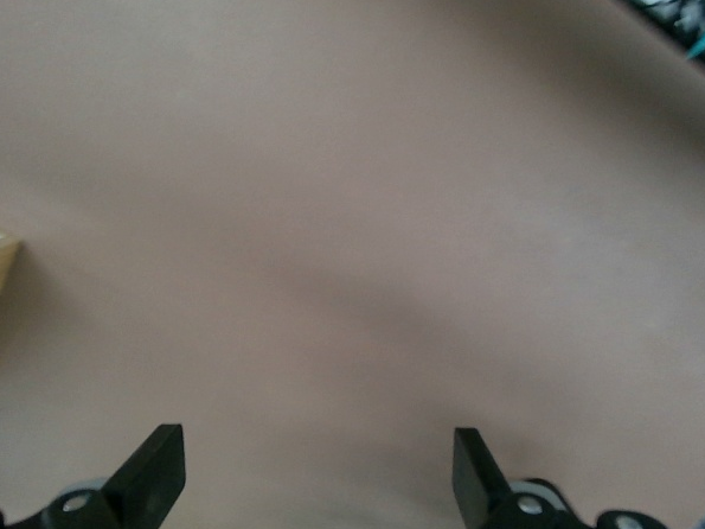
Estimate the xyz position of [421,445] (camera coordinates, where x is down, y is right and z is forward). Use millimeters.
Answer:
(247, 94, 622)

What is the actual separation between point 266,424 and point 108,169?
358 mm

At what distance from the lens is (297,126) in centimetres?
50.2

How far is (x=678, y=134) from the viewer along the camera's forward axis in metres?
0.547

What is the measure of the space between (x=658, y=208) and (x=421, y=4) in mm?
381

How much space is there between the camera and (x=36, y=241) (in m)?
0.505

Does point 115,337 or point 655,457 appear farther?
point 655,457

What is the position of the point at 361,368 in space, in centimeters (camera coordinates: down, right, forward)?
(13.2, 1.2, 58.4)

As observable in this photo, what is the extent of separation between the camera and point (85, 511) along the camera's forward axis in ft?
0.352

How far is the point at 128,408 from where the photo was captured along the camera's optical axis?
567 millimetres

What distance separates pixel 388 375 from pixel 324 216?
0.221 meters

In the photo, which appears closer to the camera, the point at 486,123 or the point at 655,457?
the point at 486,123

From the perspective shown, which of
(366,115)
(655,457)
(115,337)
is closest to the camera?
(366,115)

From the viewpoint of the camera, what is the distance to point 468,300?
57.5cm

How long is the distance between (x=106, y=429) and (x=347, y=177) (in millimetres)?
435

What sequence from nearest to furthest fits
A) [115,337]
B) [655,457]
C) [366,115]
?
[366,115] < [115,337] < [655,457]

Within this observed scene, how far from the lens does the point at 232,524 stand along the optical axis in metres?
0.625

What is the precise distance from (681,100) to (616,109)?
0.081 m

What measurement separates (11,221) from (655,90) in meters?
0.744

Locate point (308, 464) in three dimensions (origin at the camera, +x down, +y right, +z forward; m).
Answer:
(0.269, -0.059, 0.613)

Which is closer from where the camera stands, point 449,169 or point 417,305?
point 449,169

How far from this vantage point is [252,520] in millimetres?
627

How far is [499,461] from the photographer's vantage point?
64.2 cm
